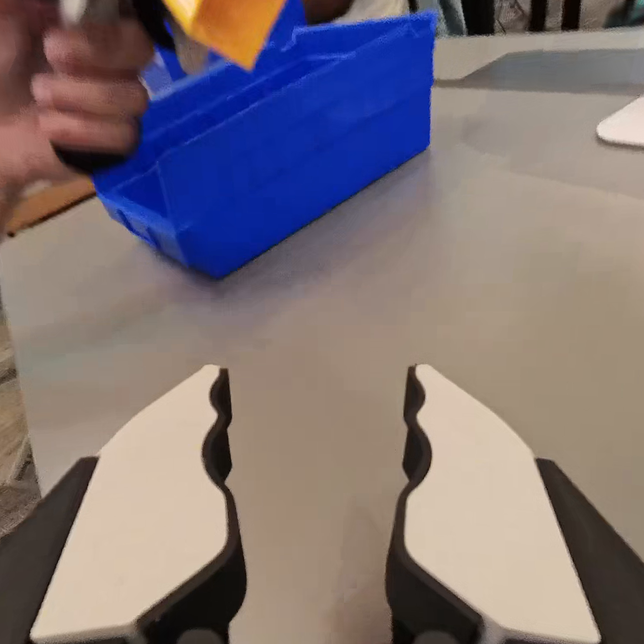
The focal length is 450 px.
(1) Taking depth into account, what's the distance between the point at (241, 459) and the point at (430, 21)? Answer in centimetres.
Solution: Roughly 40.8 centimetres
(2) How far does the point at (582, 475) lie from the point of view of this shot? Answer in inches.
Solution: Roughly 6.9 inches
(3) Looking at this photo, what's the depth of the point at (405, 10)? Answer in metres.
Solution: Roughly 1.348 metres
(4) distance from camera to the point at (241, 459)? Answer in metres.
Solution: Roughly 0.230 metres
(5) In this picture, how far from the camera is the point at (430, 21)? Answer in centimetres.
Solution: Roughly 44.1 centimetres
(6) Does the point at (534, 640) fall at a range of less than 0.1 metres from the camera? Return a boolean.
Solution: True
